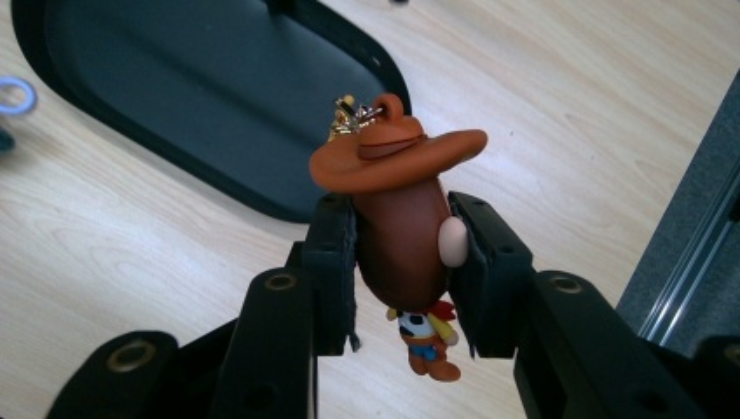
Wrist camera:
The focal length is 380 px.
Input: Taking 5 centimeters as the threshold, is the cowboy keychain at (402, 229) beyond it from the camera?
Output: Yes.
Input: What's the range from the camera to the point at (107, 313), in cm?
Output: 28.9 centimeters from the camera.
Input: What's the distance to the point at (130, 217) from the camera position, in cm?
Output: It's 29.1 centimeters away.
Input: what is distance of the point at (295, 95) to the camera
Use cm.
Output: It's roughly 30.0 centimeters from the lens.
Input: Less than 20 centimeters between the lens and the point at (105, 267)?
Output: No.
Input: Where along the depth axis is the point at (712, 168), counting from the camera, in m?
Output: It's 1.152 meters away.
